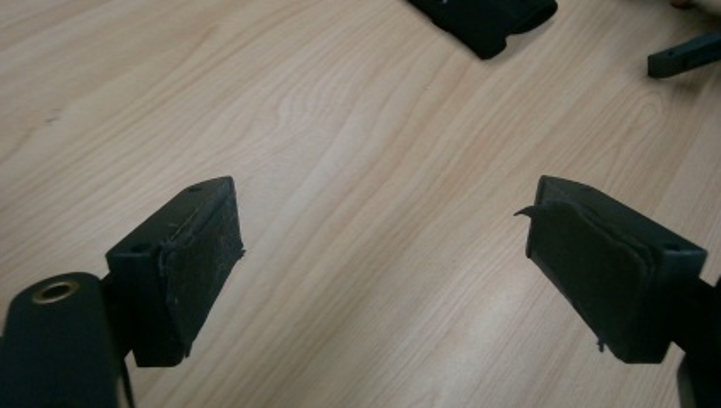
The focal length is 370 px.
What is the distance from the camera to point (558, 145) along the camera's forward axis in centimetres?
23.0

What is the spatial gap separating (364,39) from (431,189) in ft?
0.375

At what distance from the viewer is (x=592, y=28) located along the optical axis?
284 millimetres

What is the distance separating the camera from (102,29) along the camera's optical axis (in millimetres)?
218

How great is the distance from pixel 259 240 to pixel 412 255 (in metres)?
0.077

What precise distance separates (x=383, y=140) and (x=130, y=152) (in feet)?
0.441

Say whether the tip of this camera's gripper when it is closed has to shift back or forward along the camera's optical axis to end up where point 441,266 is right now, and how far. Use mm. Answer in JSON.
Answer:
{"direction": "forward", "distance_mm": 76}

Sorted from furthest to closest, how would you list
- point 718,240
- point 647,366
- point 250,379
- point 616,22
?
1. point 616,22
2. point 718,240
3. point 647,366
4. point 250,379

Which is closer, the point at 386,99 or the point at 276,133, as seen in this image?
the point at 276,133

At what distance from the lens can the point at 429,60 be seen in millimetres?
244

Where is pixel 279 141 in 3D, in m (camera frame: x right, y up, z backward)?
(-0.045, 0.034, -0.204)

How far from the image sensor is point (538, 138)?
0.756 ft

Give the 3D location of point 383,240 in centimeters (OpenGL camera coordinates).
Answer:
(1.2, -1.8, -18.9)

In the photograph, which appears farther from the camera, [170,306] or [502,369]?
[502,369]

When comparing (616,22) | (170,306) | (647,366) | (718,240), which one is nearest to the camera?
(170,306)

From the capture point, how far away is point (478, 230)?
0.651 ft

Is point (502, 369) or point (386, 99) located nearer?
point (502, 369)

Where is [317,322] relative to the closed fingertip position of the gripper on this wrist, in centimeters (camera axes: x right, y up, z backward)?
(-3.0, -5.2, -5.7)

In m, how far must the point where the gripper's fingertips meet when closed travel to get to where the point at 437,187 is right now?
0.100

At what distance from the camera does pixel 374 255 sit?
185 millimetres

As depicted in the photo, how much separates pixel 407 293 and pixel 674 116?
0.237 m

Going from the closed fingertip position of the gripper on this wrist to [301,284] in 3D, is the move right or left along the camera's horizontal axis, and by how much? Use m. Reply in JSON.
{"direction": "left", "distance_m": 0.038}

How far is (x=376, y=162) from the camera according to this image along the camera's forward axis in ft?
0.678

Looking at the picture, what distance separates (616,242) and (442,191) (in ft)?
0.443

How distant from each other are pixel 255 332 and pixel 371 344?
52 mm

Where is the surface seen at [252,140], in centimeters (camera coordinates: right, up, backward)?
(-5.9, 3.5, -20.2)

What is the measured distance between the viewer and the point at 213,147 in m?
0.197
